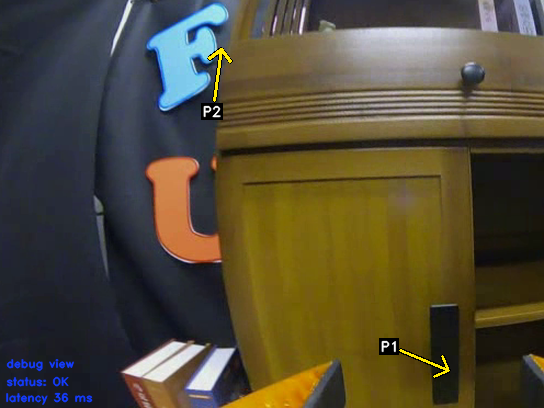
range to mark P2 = 34.8 inches
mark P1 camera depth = 11.5 inches
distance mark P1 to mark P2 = 37.3 inches
